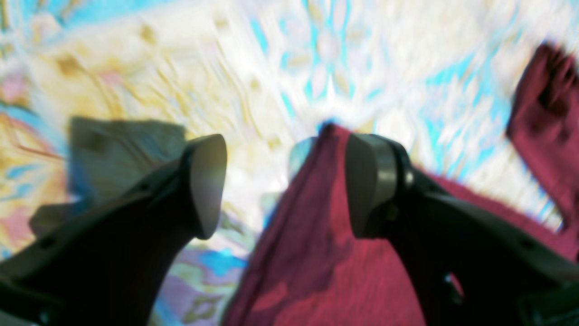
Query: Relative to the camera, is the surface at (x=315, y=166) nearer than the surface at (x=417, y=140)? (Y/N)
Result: Y
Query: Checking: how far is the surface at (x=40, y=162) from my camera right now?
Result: 0.097 m
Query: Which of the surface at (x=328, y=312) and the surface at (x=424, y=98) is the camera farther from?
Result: The surface at (x=424, y=98)
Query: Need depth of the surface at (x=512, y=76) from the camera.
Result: 0.206 m
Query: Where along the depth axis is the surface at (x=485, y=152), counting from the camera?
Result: 0.197 m
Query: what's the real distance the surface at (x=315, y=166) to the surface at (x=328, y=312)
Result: 0.088 m
